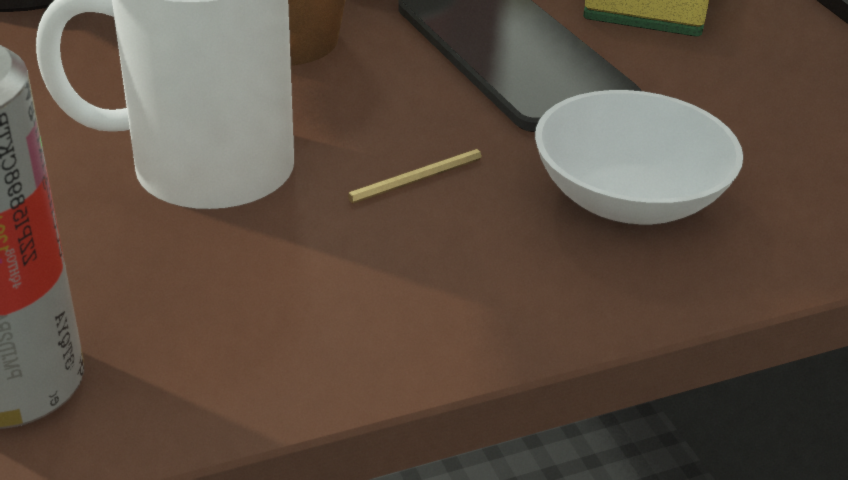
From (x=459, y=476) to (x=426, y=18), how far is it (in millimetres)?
868

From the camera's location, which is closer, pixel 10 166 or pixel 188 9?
pixel 10 166

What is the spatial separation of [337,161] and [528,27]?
16.5 centimetres

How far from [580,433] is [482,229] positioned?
39.95 inches

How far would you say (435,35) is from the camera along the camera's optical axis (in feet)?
2.151

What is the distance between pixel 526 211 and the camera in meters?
0.539

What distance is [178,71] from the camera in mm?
489

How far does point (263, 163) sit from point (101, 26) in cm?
19.6

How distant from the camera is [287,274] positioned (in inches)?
19.56

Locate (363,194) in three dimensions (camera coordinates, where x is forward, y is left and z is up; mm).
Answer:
(538, 28, 21)

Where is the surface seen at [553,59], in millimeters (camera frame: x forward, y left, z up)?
(637, -70, 98)

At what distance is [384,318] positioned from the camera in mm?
477

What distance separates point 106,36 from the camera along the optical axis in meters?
0.657

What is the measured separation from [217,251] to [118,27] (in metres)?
0.104

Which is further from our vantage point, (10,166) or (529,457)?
(529,457)

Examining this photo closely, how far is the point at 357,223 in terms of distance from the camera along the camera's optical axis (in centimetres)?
52.7

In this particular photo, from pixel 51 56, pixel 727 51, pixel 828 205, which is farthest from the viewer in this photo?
pixel 727 51

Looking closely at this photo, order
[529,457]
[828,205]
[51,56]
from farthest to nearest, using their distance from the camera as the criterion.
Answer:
[529,457], [828,205], [51,56]

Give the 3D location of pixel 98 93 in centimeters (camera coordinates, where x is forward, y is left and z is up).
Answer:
(60.8, 16.9, 7.6)

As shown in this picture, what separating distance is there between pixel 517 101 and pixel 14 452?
12.03 inches

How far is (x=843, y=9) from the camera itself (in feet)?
2.298

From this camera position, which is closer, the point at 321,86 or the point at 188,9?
the point at 188,9

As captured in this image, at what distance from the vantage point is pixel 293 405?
1.431 feet
